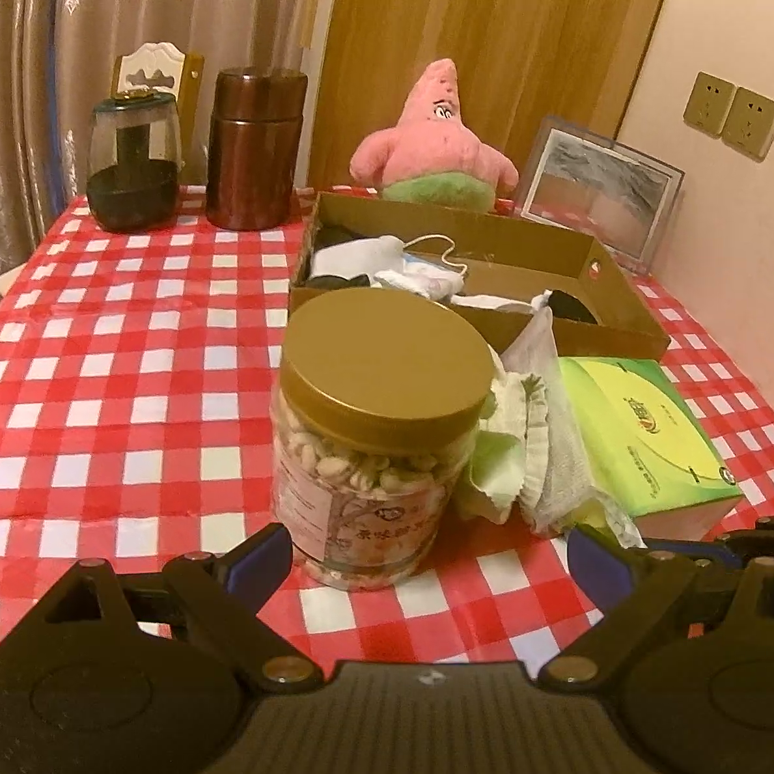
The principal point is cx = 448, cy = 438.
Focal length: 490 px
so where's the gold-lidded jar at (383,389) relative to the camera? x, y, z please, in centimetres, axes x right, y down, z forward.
-1.8, -0.9, 18.6

